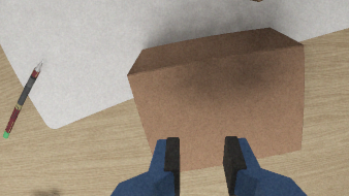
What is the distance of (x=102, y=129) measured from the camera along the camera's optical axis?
24.9 cm

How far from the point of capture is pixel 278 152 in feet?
0.569

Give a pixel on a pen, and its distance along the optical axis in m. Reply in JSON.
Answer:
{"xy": [23, 99], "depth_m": 0.228}

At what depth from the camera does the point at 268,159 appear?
26.1 centimetres

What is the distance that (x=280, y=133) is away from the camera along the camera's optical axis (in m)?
0.167

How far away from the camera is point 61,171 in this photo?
27.6 centimetres

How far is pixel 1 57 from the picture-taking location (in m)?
0.216

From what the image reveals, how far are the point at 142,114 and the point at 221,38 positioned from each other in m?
0.085

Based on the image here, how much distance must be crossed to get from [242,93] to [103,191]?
220 mm

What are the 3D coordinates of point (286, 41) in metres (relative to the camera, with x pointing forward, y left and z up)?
(0.153, -0.073, 0.038)

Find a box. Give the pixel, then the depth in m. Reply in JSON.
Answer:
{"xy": [222, 94], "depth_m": 0.155}

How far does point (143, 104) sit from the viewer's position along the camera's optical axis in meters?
0.160

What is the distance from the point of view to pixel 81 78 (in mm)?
225

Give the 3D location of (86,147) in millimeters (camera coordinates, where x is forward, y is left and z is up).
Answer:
(259, 97, -53)
